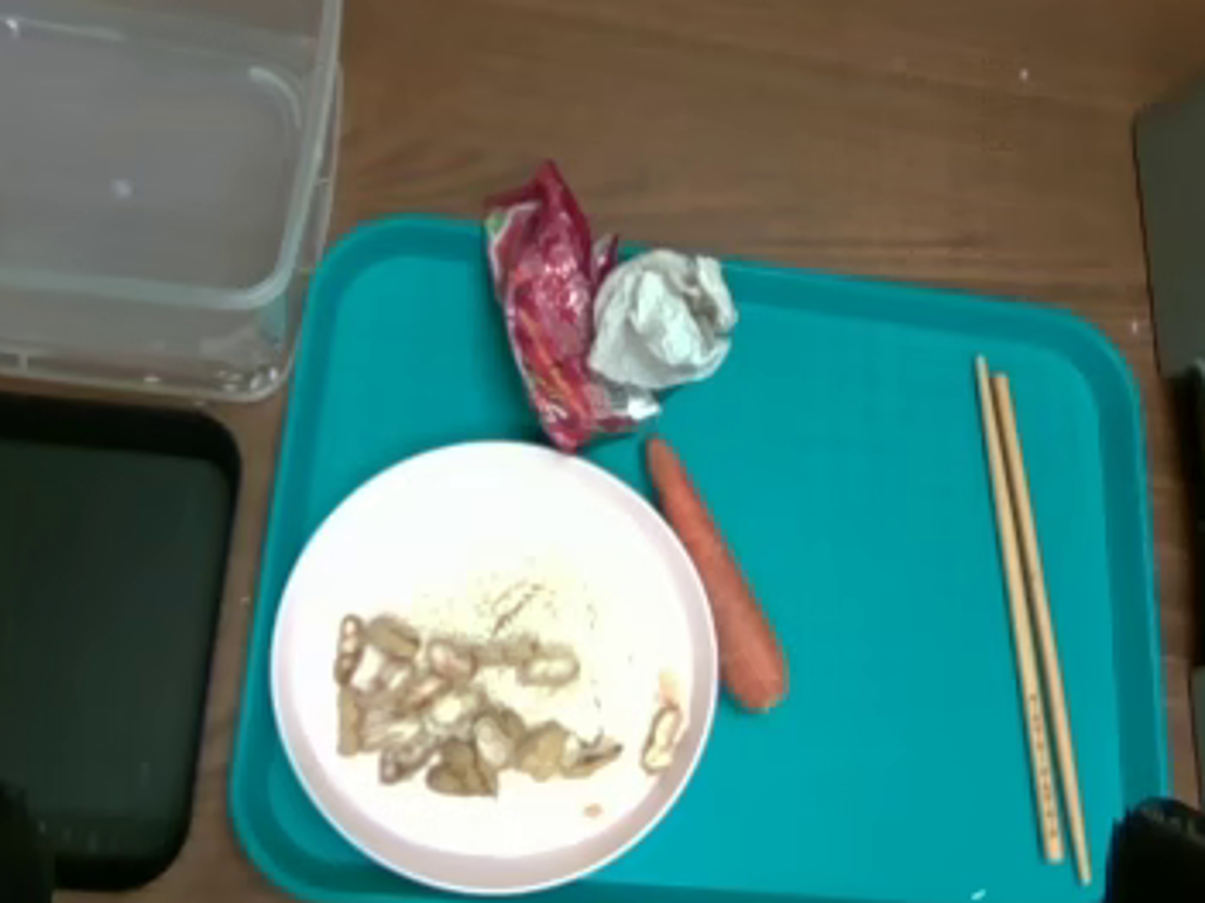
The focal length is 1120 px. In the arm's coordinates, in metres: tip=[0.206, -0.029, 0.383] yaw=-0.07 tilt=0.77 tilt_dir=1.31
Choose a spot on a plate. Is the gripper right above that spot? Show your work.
Plate: at (482, 520)
Spot straight below the gripper: (405, 802)
Error right in the picture ≈ 0.028 m
Error up in the picture ≈ 0.119 m
Picture right, in the arm's axes = (cos(yaw), sin(yaw)) = (cos(-0.07), sin(-0.07)) = (0.998, -0.070)
Picture up, in the arm's axes = (-sin(yaw), cos(yaw)) = (0.070, 0.998)
Move = error right × picture right + error up × picture up = 0.028 × (0.998, -0.070) + 0.119 × (0.070, 0.998) = (0.036, 0.117) m
Target = tip + move = (0.206, -0.029) + (0.036, 0.117) = (0.242, 0.088) m
Length of the move = √(0.036² + 0.117²) = 0.122 m
Lined up (within 0.02 m)? 0.122 ≥ 0.02, so no
